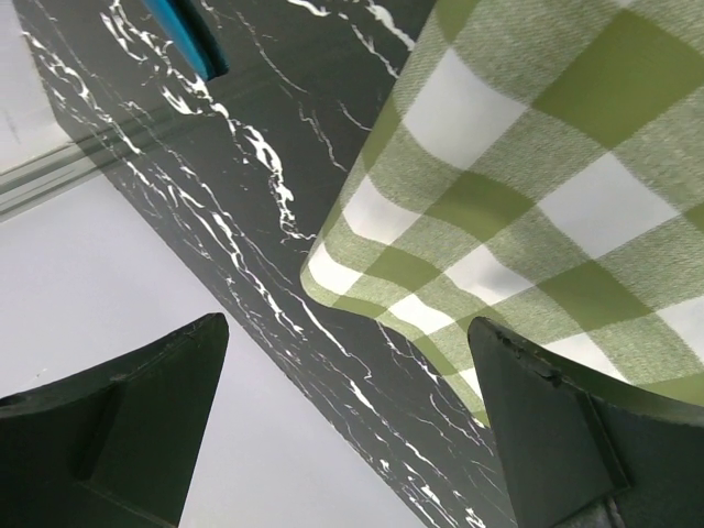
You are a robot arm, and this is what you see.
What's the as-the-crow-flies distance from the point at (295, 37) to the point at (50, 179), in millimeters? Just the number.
432
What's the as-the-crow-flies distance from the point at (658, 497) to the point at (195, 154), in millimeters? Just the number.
276
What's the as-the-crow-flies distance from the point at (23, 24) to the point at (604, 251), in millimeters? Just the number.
443
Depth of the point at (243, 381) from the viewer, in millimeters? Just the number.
454
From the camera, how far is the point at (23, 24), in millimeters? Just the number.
340
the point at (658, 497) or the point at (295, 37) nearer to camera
point at (658, 497)
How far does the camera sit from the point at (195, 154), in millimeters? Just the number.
271
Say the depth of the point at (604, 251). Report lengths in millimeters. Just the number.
120
